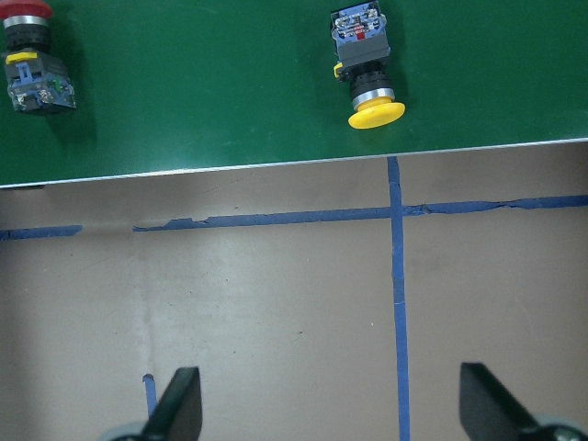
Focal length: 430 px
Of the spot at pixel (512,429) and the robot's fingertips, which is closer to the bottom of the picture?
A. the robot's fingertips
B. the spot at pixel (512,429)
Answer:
B
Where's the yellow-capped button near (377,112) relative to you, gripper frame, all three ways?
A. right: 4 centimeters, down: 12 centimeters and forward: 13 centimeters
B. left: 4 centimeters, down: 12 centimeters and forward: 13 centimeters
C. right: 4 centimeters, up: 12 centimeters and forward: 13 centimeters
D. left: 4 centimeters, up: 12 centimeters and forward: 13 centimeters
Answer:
C
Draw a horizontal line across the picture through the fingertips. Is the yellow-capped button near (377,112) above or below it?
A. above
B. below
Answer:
A
